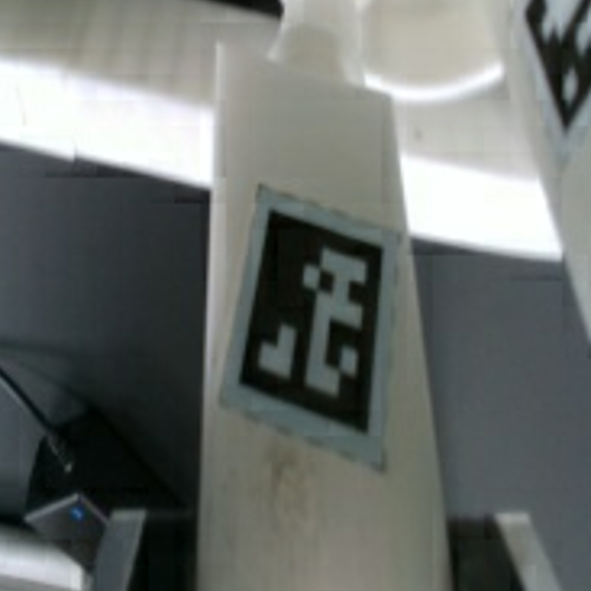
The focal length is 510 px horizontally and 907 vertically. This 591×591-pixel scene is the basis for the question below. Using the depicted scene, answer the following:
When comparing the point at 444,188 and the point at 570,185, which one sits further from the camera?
the point at 444,188

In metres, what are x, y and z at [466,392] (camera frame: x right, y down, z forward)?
(0.094, 0.030, 0.283)

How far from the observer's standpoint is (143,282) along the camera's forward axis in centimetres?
25.5

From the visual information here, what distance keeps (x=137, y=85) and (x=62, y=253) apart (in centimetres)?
11.1

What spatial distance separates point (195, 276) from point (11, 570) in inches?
10.72

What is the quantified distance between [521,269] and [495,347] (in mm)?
36

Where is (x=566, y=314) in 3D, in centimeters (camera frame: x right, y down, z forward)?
(12.9, 0.5, 24.8)

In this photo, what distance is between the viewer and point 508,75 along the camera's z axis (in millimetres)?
127

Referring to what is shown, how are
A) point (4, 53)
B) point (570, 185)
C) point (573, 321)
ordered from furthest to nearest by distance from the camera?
point (573, 321), point (4, 53), point (570, 185)

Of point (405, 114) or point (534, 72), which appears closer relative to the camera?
point (534, 72)

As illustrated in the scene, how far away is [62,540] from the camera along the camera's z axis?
34.0 cm

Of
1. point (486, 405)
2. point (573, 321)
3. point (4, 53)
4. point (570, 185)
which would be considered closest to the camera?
point (570, 185)

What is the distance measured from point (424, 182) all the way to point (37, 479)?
0.895 ft

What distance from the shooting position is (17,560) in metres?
0.406

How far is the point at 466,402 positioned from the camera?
0.287m

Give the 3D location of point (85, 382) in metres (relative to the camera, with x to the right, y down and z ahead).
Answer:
(-0.125, 0.029, 0.303)

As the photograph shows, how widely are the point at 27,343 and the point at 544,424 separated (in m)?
0.293

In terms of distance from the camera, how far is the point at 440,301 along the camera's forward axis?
0.812ft

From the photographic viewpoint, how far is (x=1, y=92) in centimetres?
16.1

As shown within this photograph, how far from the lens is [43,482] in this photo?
0.322 metres

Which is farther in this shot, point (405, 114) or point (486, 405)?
point (486, 405)

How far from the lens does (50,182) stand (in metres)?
0.226

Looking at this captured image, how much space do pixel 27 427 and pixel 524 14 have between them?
320 millimetres
